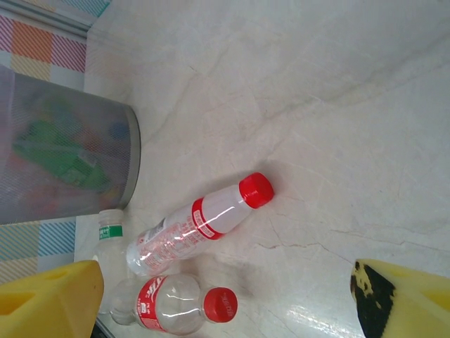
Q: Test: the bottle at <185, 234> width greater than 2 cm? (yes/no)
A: Yes
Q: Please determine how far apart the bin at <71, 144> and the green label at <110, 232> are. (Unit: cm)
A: 15.6
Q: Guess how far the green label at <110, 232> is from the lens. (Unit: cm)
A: 45.7
